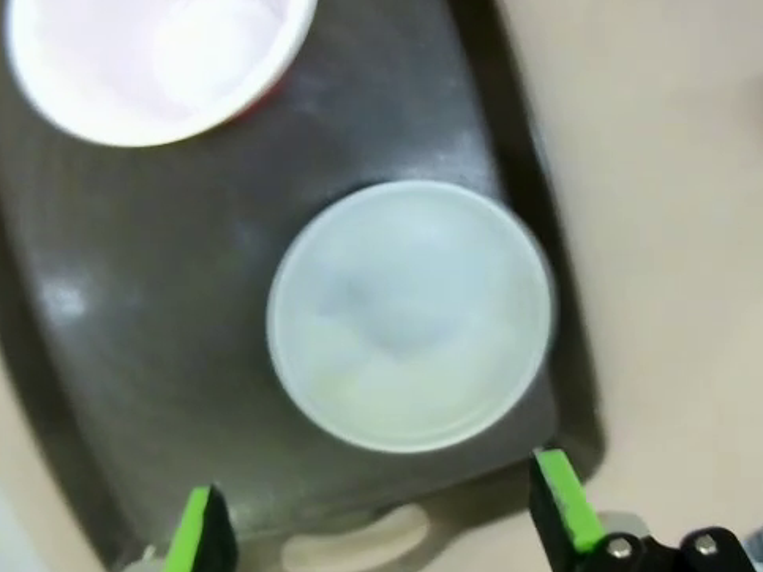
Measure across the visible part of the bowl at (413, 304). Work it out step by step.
True size ~ 13.4 cm
Edge pixels: (410, 182), (410, 452)
Size in the image = 452 - 182 = 270 px
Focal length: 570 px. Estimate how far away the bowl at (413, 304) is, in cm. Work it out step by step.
Depth = focal length * true size / size in the image = 570 * 13.4 / 270 = 28.3 cm
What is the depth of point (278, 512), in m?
0.297
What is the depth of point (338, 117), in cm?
26.6
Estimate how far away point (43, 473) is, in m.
0.284
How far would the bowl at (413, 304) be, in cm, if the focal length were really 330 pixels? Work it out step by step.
Depth = focal length * true size / size in the image = 330 * 13.4 / 270 = 16.4 cm
